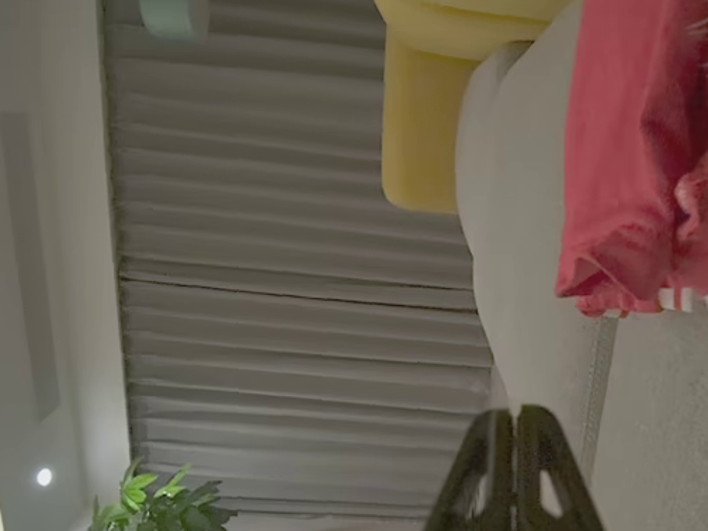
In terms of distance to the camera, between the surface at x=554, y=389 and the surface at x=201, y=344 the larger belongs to the surface at x=201, y=344.
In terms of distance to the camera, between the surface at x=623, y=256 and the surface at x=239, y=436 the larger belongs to the surface at x=239, y=436.
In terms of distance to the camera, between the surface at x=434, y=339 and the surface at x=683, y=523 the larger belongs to the surface at x=434, y=339.
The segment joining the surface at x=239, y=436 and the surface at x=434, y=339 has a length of 1.26 meters.
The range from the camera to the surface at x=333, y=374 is 3.96 meters.
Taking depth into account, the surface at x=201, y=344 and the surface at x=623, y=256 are 3.97 meters apart.
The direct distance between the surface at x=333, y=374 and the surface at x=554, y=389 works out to 3.37 meters.
